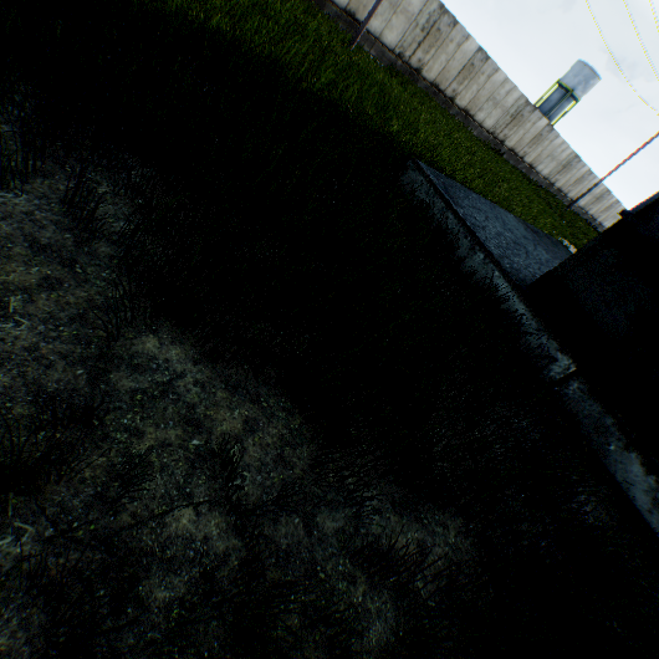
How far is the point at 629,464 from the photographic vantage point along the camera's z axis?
485 centimetres

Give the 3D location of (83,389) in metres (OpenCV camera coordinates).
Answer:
(-1.24, 0.30, 1.99)

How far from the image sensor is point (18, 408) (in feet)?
5.80

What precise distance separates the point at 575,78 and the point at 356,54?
54.6 meters

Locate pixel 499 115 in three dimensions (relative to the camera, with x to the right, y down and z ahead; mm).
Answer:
(11518, -14629, 26732)

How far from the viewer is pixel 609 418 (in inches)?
196

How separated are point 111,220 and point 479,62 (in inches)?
1052

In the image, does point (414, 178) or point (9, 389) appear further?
point (414, 178)

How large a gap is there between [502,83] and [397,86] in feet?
44.4

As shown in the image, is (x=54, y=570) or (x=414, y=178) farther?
(x=414, y=178)

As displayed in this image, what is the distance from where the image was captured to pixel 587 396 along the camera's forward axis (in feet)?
16.9

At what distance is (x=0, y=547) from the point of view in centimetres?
149

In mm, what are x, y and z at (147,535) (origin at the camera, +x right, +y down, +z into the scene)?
(-816, 915, 1802)

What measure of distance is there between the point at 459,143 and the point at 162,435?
691 inches

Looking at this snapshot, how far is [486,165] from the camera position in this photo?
661 inches

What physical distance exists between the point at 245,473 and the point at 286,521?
1.13ft

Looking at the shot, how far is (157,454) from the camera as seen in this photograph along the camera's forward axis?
6.65 feet

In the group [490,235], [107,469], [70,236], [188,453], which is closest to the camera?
[107,469]

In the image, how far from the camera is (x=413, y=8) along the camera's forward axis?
60.6 feet

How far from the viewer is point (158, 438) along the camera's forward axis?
2.08 m

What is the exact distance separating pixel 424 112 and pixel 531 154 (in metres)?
21.8

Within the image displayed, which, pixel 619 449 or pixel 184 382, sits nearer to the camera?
pixel 184 382

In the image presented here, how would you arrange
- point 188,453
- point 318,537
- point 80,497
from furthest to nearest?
1. point 318,537
2. point 188,453
3. point 80,497
